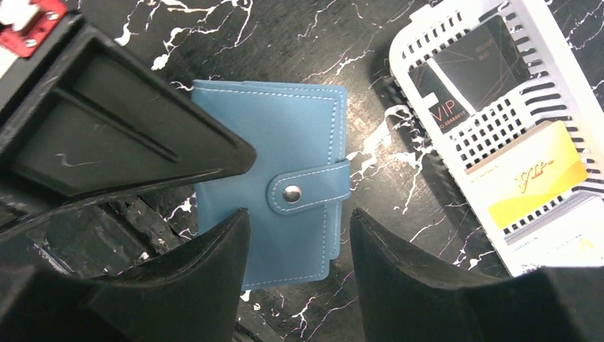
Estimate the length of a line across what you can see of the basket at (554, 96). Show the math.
Physical size: about 11.0 cm
Opposite edges: (442, 158), (583, 75)
Size in pixels = sqrt((583 - 442)^2 + (158 - 75)^2) = 164 px
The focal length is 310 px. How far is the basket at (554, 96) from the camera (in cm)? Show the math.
Depth = focal length * physical size / size in pixels = 310 * 11.0 / 164 = 20.8 cm
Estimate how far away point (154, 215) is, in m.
0.267
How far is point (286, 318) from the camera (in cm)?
27.9
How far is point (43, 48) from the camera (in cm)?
9.0
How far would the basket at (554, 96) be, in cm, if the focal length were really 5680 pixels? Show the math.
Depth = focal length * physical size / size in pixels = 5680 * 11.0 / 164 = 381.0 cm
